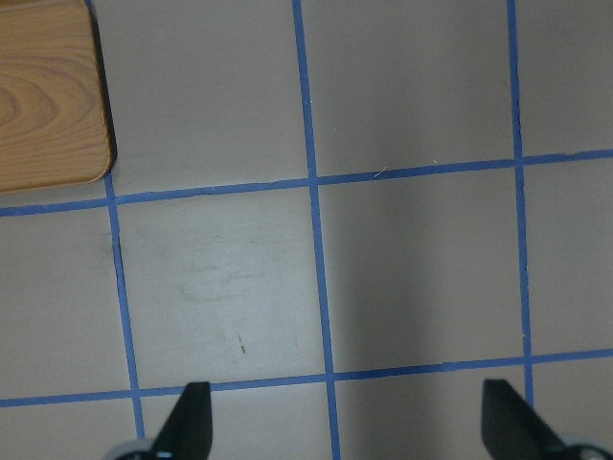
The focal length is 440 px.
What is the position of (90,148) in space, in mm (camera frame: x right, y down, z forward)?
(-259, -95, 520)

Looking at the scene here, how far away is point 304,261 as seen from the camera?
0.53 metres

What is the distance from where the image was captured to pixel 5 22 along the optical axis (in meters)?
0.51

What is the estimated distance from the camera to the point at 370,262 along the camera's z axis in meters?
0.53

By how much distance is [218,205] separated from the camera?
527mm

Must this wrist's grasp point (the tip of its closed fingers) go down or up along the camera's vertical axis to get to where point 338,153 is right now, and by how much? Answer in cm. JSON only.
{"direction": "up", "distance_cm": 14.7}

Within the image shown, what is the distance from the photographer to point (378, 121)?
0.52 metres

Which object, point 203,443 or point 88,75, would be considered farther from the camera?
point 88,75

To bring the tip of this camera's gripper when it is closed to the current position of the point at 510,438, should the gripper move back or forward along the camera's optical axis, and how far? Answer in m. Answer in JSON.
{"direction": "back", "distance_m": 0.036}

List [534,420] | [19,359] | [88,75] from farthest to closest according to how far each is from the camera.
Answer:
[19,359]
[88,75]
[534,420]

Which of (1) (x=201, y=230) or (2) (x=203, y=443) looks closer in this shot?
(2) (x=203, y=443)

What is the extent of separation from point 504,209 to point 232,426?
424 mm

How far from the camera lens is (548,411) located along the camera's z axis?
54.3 centimetres

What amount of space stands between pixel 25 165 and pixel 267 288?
1.058 feet

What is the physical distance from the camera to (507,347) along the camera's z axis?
0.54 m

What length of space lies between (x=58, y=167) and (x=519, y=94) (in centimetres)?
54.5

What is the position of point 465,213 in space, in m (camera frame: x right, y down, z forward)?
(0.182, -0.019, 0.523)

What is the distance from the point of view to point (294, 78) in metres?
0.51

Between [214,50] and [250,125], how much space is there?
95 millimetres

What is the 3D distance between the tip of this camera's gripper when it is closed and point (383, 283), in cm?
37.9

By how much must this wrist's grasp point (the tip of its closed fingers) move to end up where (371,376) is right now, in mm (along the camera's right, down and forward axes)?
(62, 121, 382)

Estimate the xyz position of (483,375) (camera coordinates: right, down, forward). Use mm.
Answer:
(210, 178, 540)

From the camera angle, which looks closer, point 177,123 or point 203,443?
point 203,443

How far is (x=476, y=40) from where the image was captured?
506 millimetres

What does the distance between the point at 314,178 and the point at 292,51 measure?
14.8 cm

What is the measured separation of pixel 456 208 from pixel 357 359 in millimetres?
217

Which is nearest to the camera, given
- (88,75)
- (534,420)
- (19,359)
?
(534,420)
